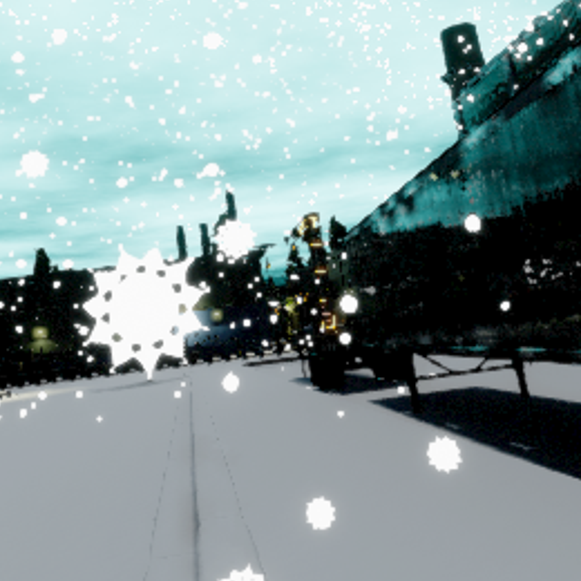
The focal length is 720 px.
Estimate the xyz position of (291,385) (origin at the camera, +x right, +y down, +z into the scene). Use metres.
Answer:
(-0.05, 2.34, 20.09)

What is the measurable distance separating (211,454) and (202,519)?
3267mm

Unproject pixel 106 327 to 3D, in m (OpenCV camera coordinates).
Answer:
(-0.26, 0.05, 1.03)

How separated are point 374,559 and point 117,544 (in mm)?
3013

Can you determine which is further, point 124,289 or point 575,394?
point 575,394

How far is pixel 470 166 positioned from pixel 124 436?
9.33 m

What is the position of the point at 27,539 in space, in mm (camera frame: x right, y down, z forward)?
(-2544, 2298, 7321)

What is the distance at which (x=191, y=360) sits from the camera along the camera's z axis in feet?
222

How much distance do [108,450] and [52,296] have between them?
67134 millimetres

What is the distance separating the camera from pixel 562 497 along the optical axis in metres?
5.47

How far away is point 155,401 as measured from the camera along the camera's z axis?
81.2 feet

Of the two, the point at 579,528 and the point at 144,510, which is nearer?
the point at 579,528

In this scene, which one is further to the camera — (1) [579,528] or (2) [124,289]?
(1) [579,528]

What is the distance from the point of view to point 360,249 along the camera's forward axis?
1688 cm

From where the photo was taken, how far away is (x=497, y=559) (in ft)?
14.2

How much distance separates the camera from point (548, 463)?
906 centimetres

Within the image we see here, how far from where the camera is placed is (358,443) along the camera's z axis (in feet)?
29.2

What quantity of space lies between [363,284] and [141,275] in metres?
16.3

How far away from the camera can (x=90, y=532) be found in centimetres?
729

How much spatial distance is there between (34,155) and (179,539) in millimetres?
3697

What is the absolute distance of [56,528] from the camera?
7.65m

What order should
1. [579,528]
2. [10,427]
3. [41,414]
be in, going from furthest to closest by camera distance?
[41,414] → [10,427] → [579,528]

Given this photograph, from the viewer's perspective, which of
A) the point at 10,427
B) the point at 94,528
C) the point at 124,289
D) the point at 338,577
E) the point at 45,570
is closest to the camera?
the point at 124,289
